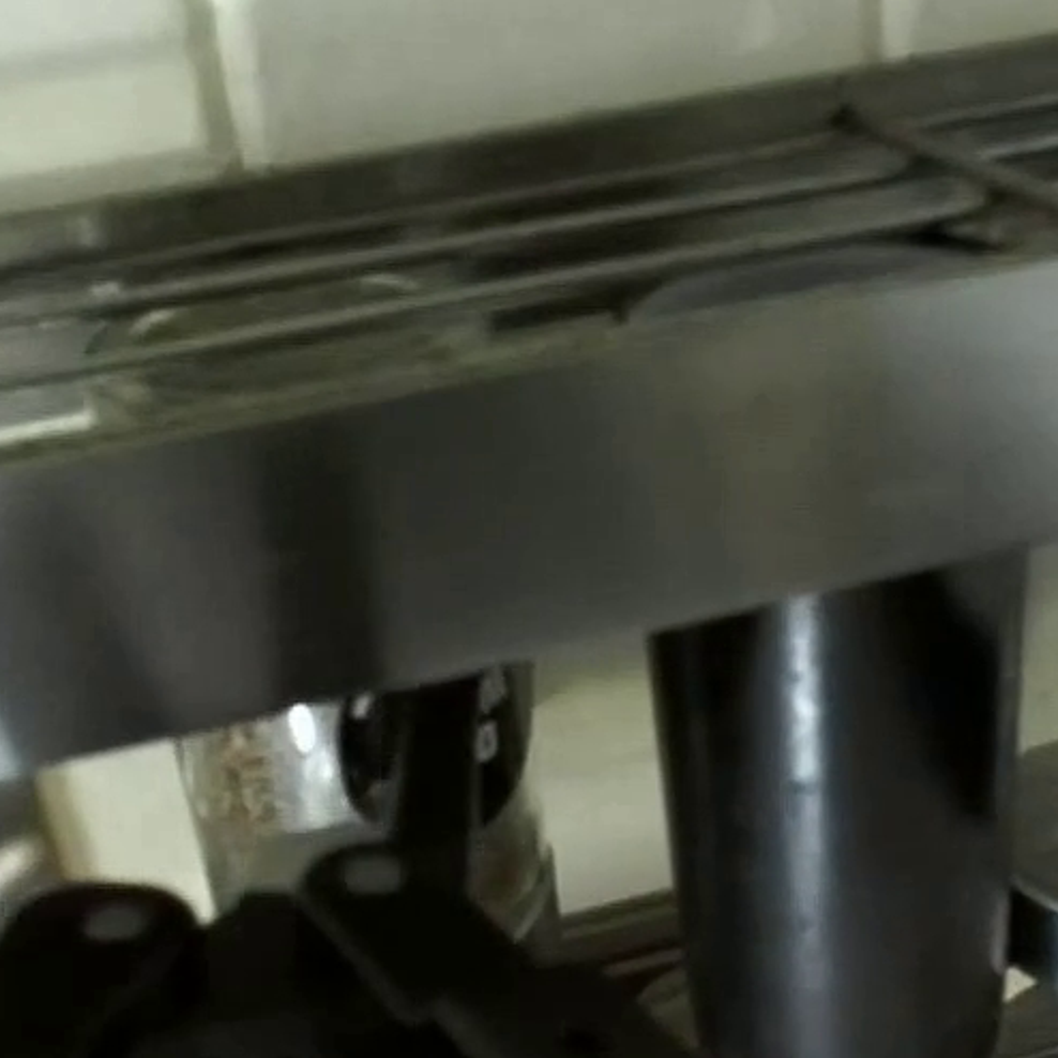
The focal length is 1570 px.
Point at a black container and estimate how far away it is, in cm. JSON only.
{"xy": [838, 851], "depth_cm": 15.7}
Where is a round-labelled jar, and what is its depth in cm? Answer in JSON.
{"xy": [268, 806], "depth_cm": 17.1}
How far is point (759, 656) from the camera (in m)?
0.148
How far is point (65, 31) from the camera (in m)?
0.174
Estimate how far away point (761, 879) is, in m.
0.162
